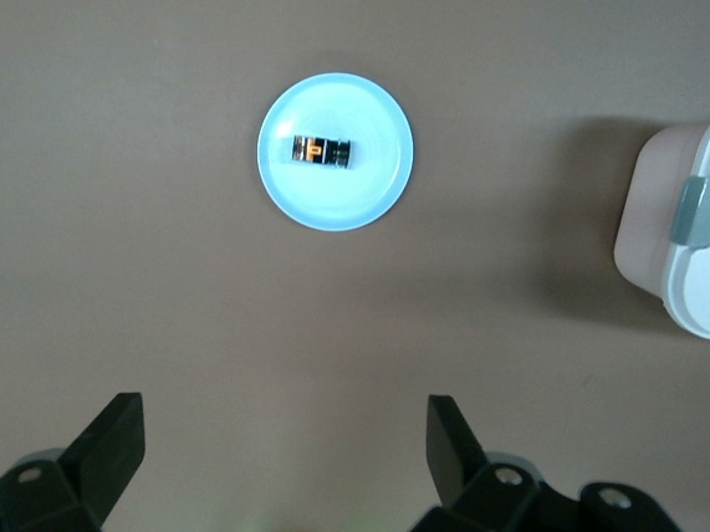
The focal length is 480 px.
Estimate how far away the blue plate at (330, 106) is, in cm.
56.9
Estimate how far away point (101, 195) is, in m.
0.610
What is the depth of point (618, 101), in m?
0.569
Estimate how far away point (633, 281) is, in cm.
57.0
